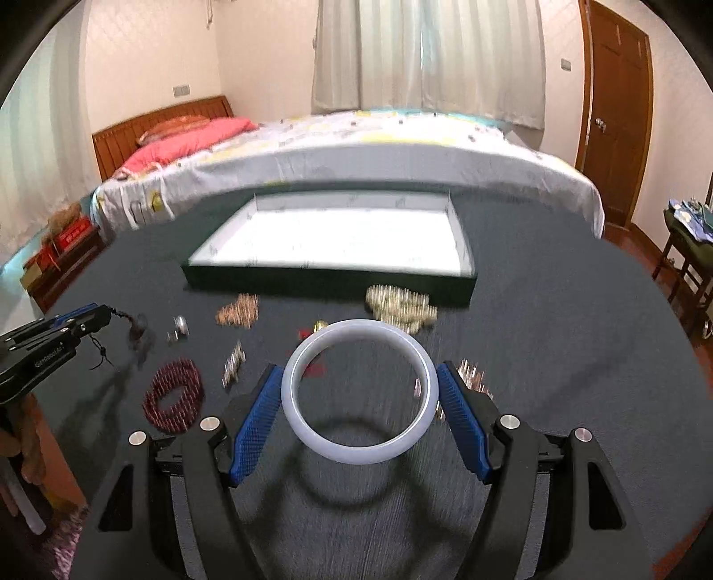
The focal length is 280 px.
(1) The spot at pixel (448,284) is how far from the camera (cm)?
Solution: 23 centimeters.
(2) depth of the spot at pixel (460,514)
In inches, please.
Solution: 5 inches.
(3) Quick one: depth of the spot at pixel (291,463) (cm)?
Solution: 15 centimeters.
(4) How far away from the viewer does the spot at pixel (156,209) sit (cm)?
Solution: 76 centimeters.
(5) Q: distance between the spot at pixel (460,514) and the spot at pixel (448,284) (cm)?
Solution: 18 centimeters.
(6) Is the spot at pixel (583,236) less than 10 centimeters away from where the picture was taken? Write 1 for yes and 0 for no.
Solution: 0
